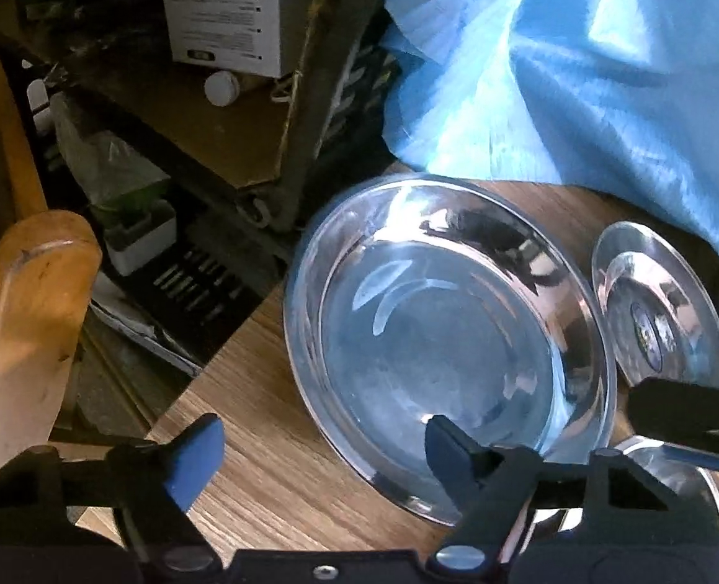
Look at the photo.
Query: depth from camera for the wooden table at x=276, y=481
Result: 6.7 inches
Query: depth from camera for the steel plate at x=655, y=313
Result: 11.3 inches
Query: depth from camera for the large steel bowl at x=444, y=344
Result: 7.9 inches
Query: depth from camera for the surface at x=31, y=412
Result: 8.5 inches
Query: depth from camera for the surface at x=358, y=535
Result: 6.6 inches
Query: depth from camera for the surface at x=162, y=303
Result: 23.6 inches
